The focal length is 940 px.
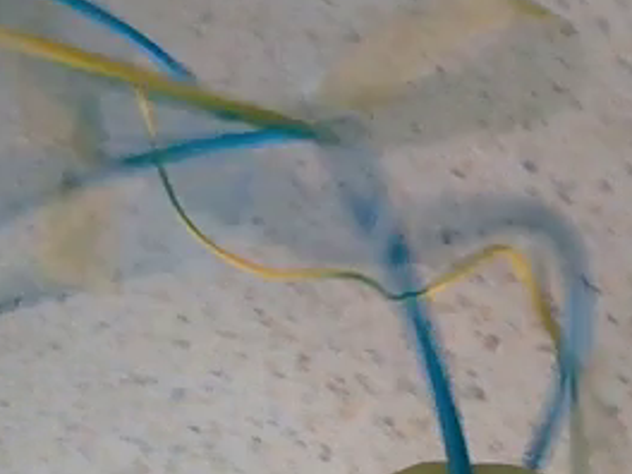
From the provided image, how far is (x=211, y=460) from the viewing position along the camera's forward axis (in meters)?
0.260

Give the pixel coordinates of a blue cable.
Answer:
(427, 362)

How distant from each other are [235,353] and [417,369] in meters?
0.063

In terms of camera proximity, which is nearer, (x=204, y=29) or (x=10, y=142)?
(x=204, y=29)

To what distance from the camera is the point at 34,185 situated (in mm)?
360

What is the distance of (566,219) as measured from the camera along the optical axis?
20.5 cm

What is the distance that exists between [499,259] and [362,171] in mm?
52

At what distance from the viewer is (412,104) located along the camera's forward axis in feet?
0.804

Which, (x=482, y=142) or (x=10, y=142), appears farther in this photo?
(x=10, y=142)

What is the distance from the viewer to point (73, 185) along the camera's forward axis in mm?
343

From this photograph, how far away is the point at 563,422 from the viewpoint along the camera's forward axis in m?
0.193

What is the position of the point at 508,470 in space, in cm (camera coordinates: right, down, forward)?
(1.8, 2.2, 8.9)

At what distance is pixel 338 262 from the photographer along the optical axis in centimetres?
24.8

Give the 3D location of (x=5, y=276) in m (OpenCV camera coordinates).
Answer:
(-0.108, 0.013, 0.354)

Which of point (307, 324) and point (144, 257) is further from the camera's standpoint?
point (144, 257)

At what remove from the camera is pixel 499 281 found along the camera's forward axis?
0.698ft

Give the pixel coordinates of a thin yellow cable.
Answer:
(276, 271)

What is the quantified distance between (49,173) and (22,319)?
5.3cm

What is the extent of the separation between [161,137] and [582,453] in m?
0.181
